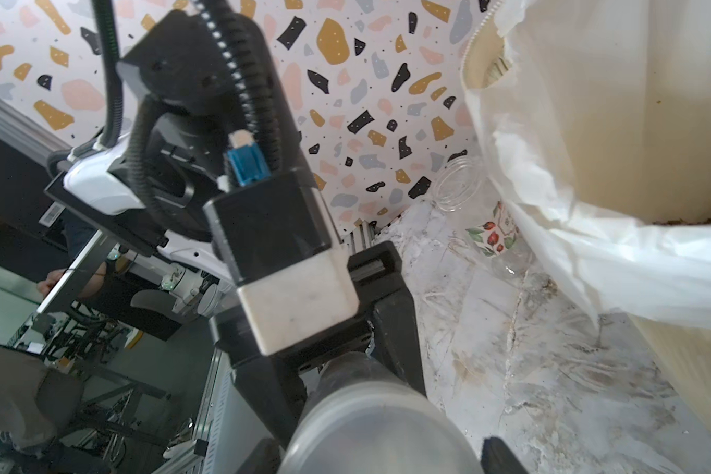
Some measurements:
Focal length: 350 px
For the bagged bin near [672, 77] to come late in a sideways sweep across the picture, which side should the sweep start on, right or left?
left
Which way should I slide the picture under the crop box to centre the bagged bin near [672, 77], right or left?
left
